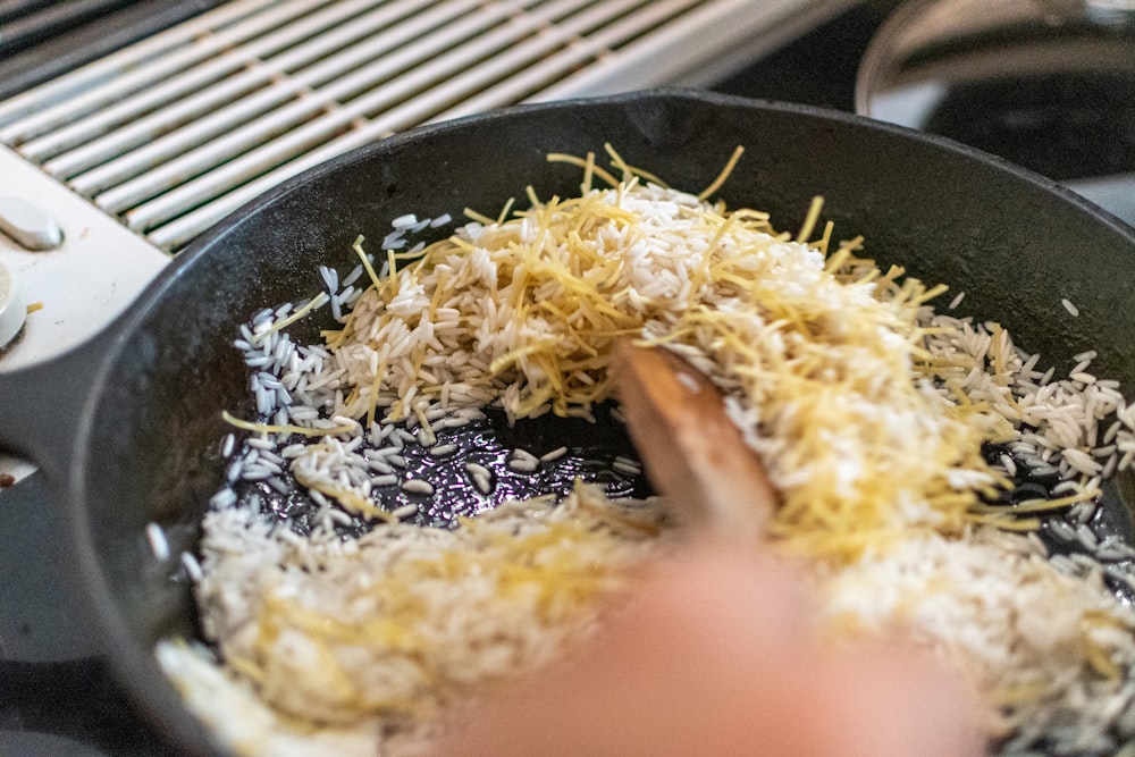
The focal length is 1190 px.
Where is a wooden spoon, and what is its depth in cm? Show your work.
Pixel: (691, 443)
Endpoints: (623, 343), (757, 540)
Span in pixels = sqrt((757 - 623)**2 + (540 - 343)**2) = 238 px
True span ~ 5.8 cm
Distance = focal length * true span / span in pixels = 1190 * 5.8 / 238 = 29.0 cm
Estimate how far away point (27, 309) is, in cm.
34.2
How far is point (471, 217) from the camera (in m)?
0.36
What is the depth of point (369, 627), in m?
0.27
